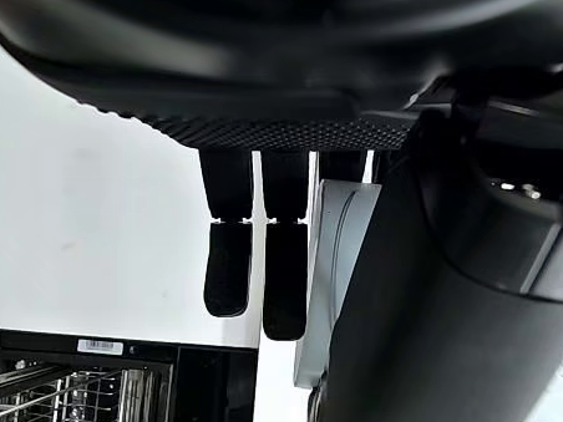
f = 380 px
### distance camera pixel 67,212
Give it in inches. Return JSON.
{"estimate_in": 20.1}

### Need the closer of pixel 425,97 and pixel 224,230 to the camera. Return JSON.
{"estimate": "pixel 425,97"}

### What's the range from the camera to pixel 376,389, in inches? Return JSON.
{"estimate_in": 3.0}

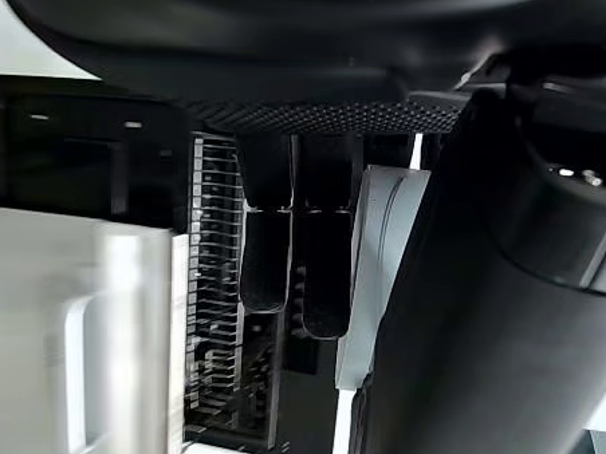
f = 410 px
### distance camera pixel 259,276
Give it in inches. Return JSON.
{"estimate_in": 5.6}

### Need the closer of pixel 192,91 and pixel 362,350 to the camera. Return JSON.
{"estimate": "pixel 192,91"}

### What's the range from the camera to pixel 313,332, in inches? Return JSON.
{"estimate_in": 5.5}

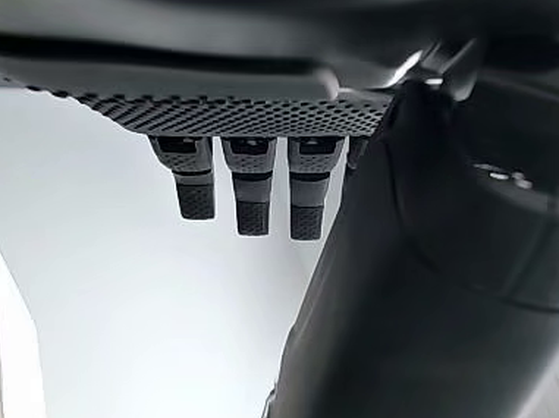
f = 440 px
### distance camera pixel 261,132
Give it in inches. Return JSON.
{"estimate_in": 4.0}

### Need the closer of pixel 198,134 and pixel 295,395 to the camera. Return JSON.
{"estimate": "pixel 295,395"}

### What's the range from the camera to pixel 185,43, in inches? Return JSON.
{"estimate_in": 2.3}

